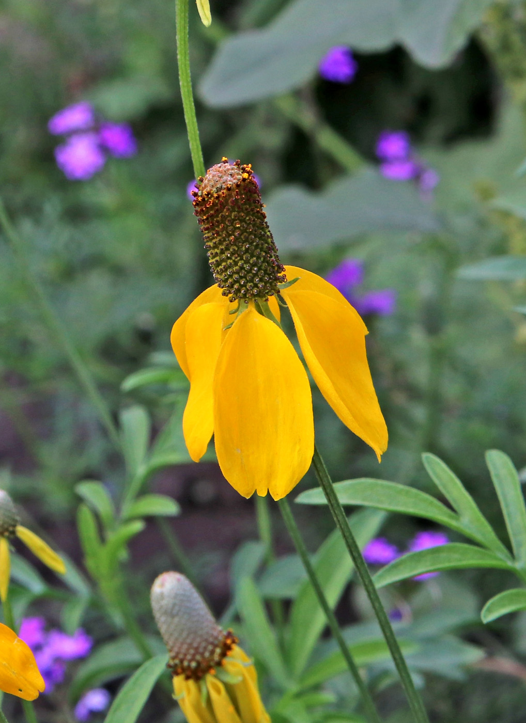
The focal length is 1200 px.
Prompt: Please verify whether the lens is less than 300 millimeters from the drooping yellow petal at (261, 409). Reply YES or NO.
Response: YES

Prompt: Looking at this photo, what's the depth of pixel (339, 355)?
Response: Pixel (339, 355) sits about 19.6 centimeters away.

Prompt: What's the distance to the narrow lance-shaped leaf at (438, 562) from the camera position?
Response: I'd say 21.5 centimeters.

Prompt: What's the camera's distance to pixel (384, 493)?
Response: 21.8 centimeters from the camera.

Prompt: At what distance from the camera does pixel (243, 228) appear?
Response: Looks like 19.8 centimeters.

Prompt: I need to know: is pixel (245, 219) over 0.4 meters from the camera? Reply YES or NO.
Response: NO

